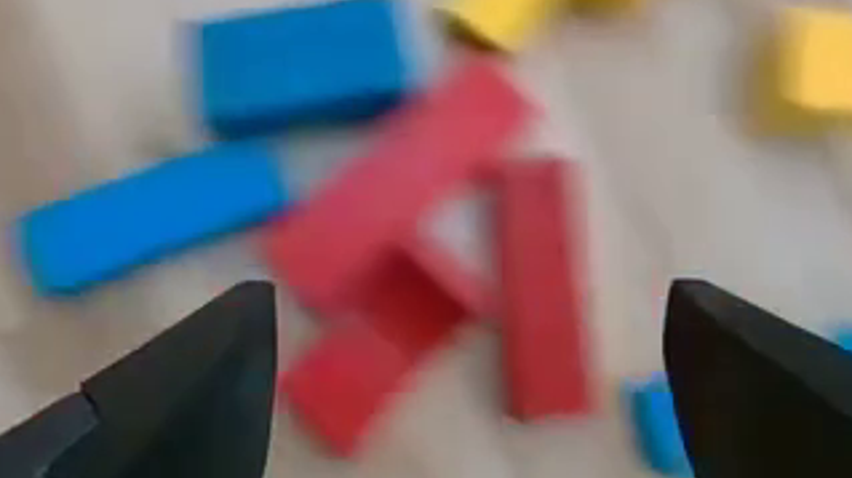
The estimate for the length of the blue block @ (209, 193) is 7.8 cm.
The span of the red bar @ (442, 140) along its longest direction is 8.8 cm.
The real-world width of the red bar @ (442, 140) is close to 2.4 cm.
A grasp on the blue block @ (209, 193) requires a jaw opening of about 2.5 cm.
